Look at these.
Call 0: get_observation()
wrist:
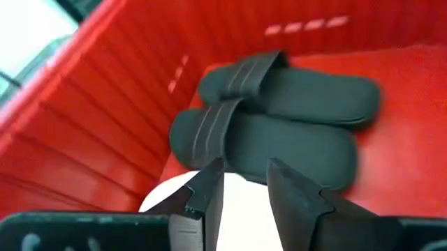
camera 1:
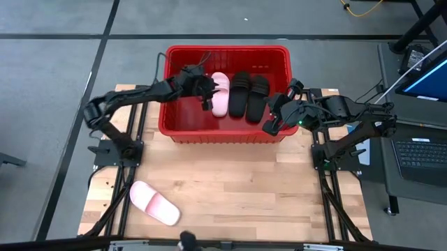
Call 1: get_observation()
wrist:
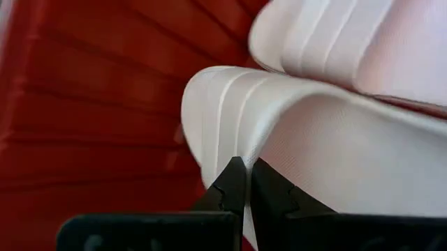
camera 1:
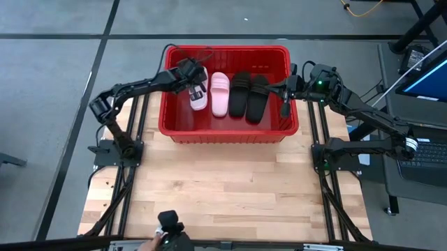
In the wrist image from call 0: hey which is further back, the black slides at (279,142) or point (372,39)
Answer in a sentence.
I'd go with point (372,39).
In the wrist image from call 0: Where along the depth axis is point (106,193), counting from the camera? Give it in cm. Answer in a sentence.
I'd say 25.9 cm.
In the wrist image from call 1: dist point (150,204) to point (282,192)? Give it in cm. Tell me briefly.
About 18.6 cm, straight-line.
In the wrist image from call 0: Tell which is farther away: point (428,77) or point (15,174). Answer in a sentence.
Point (428,77) is further away.
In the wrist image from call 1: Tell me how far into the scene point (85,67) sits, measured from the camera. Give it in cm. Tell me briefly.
Depth: 14.3 cm.
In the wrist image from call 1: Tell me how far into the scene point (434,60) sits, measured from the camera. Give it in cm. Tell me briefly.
Looks like 15.7 cm.
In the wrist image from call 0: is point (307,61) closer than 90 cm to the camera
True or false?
true
